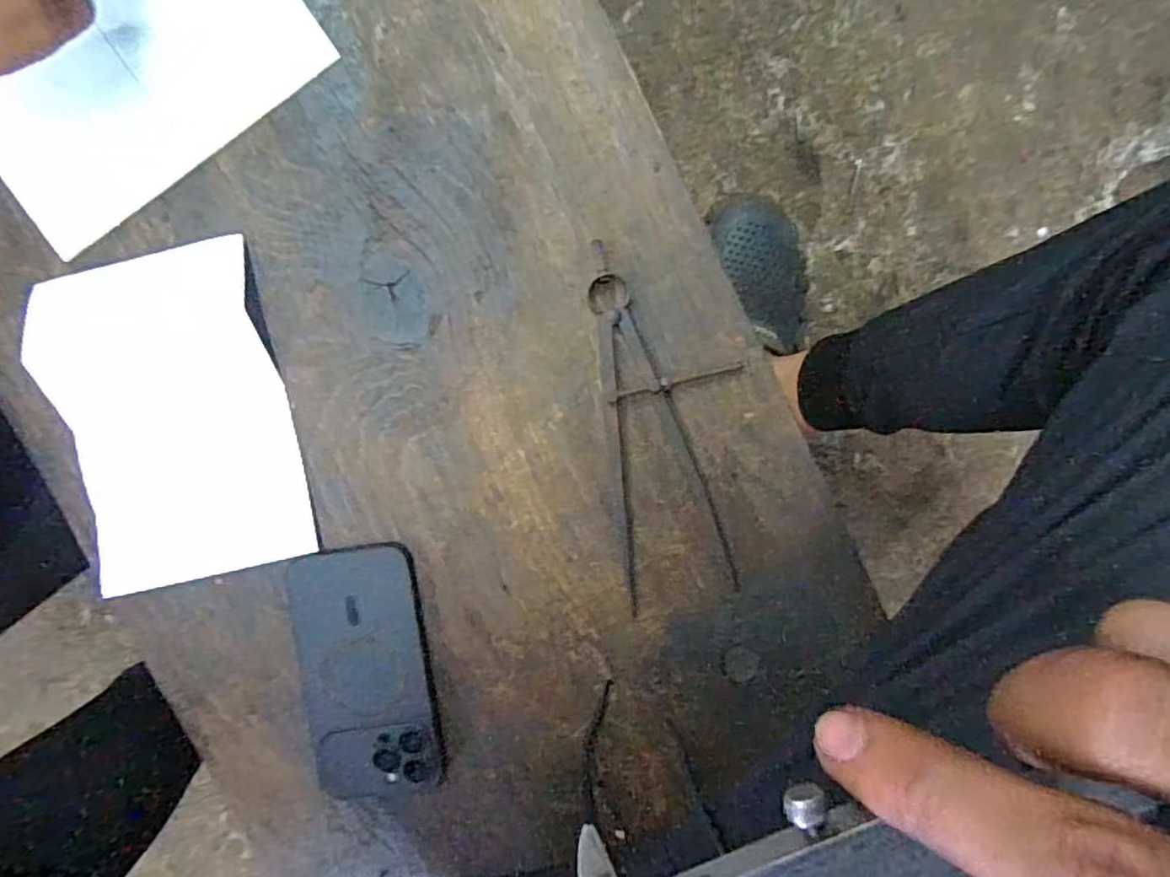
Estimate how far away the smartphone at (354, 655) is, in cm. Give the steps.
Edge pixels: (343, 548), (384, 796)
Actual size across the line of sight ≈ 16.6 cm
Size in the image = √((384 − 343)² + (796 − 548)²) = 251 px
Focal length ≈ 670 px
Depth = focal length × actual size / size in the image = 670 × 16.6 / 251 = 44.3 cm
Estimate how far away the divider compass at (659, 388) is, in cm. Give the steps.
Edge pixels: (595, 239), (638, 614)
Actual size across the line of sight ≈ 24.1 cm
Size in the image = √((638 − 595)² + (614 − 239)²) = 377 px
Depth = focal length × actual size / size in the image = 670 × 24.1 / 377 = 42.8 cm
